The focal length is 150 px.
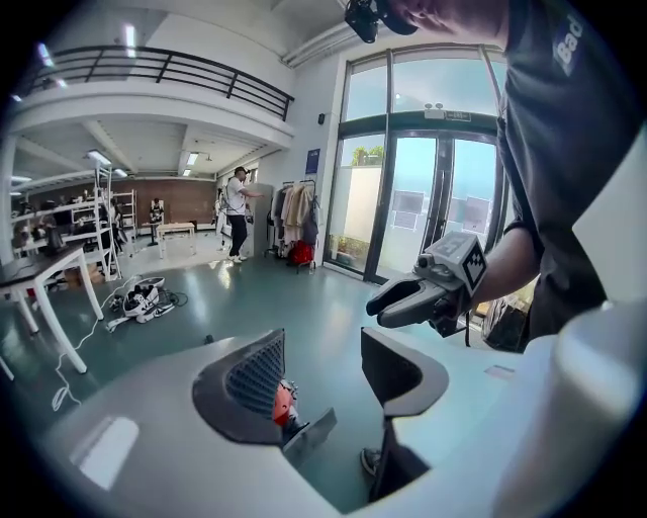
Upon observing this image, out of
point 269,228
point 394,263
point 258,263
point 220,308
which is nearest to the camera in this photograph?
point 220,308

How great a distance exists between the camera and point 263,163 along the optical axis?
3.366 meters

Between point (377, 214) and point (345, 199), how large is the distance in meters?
0.673

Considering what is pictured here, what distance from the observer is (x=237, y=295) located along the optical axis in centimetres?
160.3

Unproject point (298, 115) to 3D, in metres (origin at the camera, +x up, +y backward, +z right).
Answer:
(2.823, -2.425, -0.507)

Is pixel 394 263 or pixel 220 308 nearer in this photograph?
pixel 220 308

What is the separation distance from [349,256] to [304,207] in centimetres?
113.7

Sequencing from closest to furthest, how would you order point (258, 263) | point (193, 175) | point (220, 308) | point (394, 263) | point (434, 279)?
1. point (434, 279)
2. point (220, 308)
3. point (394, 263)
4. point (258, 263)
5. point (193, 175)

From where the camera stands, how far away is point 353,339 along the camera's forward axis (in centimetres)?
127.4

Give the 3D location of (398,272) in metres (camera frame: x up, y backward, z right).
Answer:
(-0.262, -2.142, 1.124)

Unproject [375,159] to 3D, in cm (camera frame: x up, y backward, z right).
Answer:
(150.3, -209.2, 81.0)

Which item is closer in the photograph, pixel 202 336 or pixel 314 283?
pixel 202 336

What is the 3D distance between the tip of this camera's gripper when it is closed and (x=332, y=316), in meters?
1.565

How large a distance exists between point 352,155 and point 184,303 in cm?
314.8

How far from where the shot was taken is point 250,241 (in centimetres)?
328.0

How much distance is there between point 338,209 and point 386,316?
8.605 ft

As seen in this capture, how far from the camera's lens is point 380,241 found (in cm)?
223.7

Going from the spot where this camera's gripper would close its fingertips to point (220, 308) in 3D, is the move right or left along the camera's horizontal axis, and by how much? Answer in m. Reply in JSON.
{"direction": "left", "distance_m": 1.057}

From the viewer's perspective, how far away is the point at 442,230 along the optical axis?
1.652m

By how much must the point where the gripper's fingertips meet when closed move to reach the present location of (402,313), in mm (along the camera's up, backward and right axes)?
(-25, -76, 99)

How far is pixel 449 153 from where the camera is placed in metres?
1.404

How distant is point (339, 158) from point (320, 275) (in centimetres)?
208.9

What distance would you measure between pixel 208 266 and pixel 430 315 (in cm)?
291.9

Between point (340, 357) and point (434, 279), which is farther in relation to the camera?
point (340, 357)

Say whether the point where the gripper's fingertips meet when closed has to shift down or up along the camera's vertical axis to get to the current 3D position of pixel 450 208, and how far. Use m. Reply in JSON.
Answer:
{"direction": "up", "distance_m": 0.640}

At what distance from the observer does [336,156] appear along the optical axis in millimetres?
2424

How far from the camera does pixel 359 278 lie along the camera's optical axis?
8.211 ft
